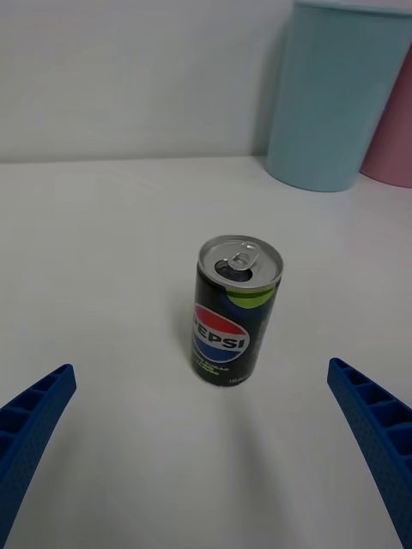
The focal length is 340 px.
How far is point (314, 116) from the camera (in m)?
0.452
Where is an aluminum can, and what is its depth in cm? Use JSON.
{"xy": [234, 313], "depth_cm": 19.9}
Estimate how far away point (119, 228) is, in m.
0.400
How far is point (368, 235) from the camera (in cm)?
42.5
